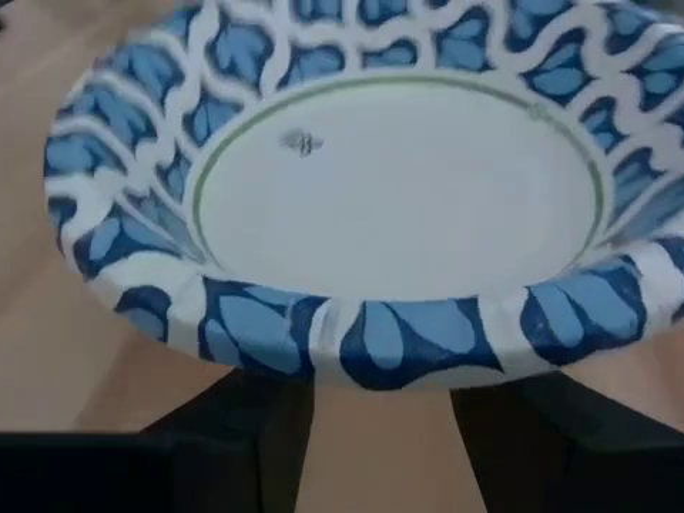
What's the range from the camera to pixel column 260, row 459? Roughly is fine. 6 cm or so.
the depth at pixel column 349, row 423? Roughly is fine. Roughly 16 cm from the viewpoint.
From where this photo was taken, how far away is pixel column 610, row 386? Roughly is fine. Roughly 18 cm from the viewpoint.
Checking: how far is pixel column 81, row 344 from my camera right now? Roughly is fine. I'd say 16 cm.
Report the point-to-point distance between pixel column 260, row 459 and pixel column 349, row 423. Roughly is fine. Looks like 10 cm.
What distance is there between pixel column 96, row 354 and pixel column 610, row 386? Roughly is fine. roughly 19 cm
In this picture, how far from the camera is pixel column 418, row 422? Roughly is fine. Estimated at 16 cm.
